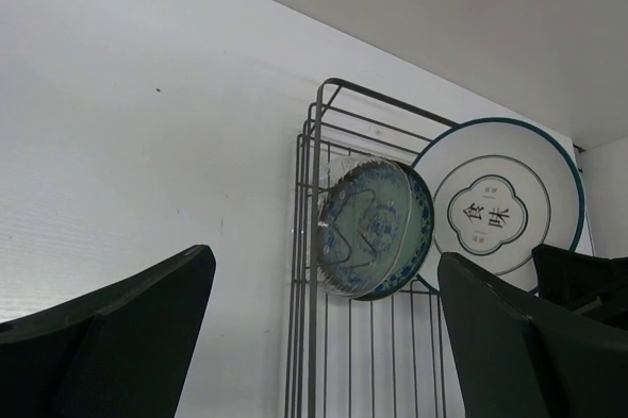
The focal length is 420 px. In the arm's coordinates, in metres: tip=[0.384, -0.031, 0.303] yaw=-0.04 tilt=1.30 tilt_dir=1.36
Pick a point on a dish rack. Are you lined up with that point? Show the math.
Dish rack: at (365, 394)
Where the gripper would land if it went straight down: (163, 324)
Error right in the image ≈ 0.225 m
Error up in the image ≈ -0.061 m
Image right, in the arm's axes = (cos(yaw), sin(yaw)) = (cos(-0.04), sin(-0.04)) = (0.999, -0.040)
Image up, in the arm's axes = (-sin(yaw), cos(yaw)) = (0.040, 0.999)
Move = error right × image right + error up × image up = 0.225 × (0.999, -0.040) + (-0.061) × (0.040, 0.999) = (0.222, -0.070) m
Target = tip + move = (0.384, -0.031) + (0.222, -0.070) = (0.606, -0.101) m
Length of the move = √(0.222² + (-0.070)²) = 0.233 m
Lined up (within 0.02 m)? 0.233 ≥ 0.02, so no
